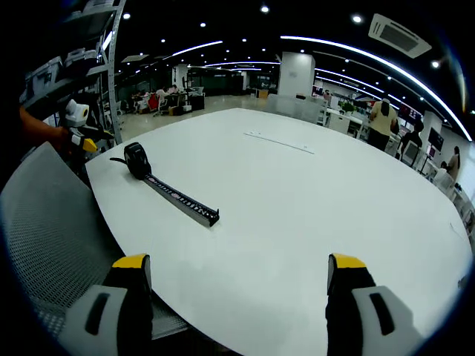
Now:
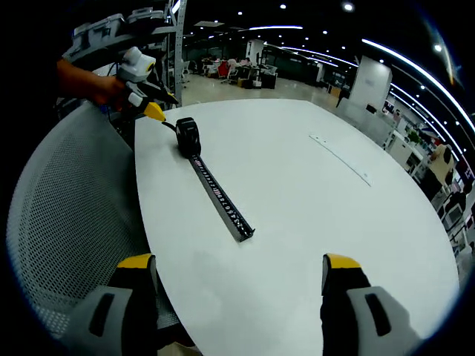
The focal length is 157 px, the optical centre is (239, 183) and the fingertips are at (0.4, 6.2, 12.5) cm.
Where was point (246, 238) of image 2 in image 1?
[214, 221]
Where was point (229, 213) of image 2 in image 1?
[192, 207]
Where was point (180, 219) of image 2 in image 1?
[150, 227]
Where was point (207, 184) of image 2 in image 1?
[164, 193]
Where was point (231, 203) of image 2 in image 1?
[191, 199]
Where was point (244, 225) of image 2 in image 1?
[208, 211]
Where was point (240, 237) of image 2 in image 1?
[209, 223]
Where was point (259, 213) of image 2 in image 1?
[218, 200]
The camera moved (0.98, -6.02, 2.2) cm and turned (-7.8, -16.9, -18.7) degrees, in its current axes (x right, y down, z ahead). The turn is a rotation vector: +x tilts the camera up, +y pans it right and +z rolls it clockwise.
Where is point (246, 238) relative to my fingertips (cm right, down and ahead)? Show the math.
Match in image 1: (214, 221)
Lens distortion: small
Corrected for the turn = (214, 221) rotated by (7.8, 16.9, 18.7) degrees = (253, 197)
Disparity in y = 197 − 238 = -41 px
Pixels from centre = 197 − 183 = 14 px
Depth = (focal length × move down − pixels from centre × move ahead) / disparity = (157 × (-6.02) − 14 × 2.2) / (-41) = (-945.14 − 30.8) / (-41) = -975.94 / (-41) = 23.8 cm
Right of the camera ≈ 1.1 cm
Down from the camera ≈ 8.7 cm
From the fingertips = (right, down, depth) − fingertips = (1.1, 8.7, 23.8) − (0.4, 6.2, 12.5) = (0.7, 2.5, 11.3) cm
Would the fingertips close on that exact spot? no
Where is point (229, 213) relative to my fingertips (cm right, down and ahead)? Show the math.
Match in image 1: (192, 207)
Lens distortion: small
Corrected for the turn = (192, 207) rotated by (7.8, 16.9, 18.7) degrees = (238, 177)
Disparity in y = 177 − 213 = -36 px
Pixels from centre = 177 − 183 = -6 px
Depth = (focal length × move down − pixels from centre × move ahead) / disparity = (157 × (-6.02) − (-6) × 2.2) / (-36) = (-945.14 − (-13.2)) / (-36) = -931.94 / (-36) = 25.9 cm
Right of the camera ≈ -1.6 cm
Down from the camera ≈ 5.1 cm
From the fingertips = (right, down, depth) − fingertips = (-1.6, 5.1, 25.9) − (0.4, 6.2, 12.5) = (-2.0, -1.1, 13.4) cm
Would the fingertips close on that exact spot? no
